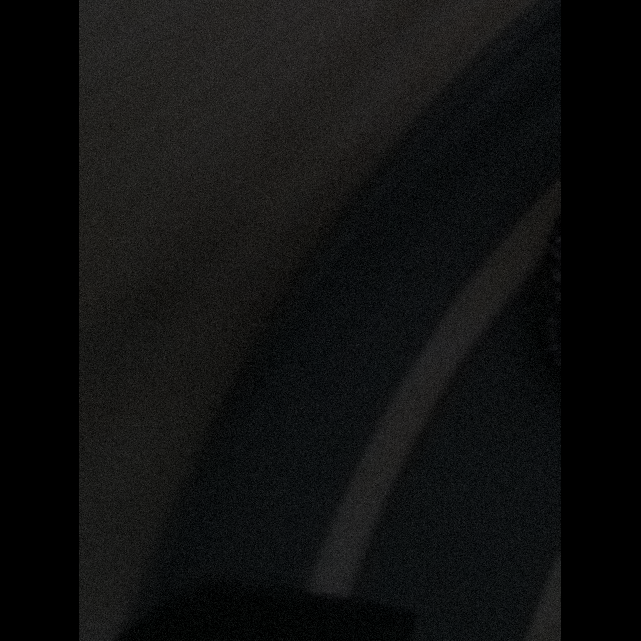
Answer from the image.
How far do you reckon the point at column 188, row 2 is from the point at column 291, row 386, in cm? 7.1 cm
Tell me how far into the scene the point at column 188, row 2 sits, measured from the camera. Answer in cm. 17.9 cm
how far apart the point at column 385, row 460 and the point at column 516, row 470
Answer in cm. 2.4 cm
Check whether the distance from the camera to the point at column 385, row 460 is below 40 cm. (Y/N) Y
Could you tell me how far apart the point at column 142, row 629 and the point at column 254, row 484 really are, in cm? 9.0 cm
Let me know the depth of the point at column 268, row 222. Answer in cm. 18.5 cm
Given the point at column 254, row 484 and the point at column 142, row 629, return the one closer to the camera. The point at column 142, row 629
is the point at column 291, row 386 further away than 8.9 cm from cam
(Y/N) Y
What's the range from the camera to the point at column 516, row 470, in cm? 19.2 cm
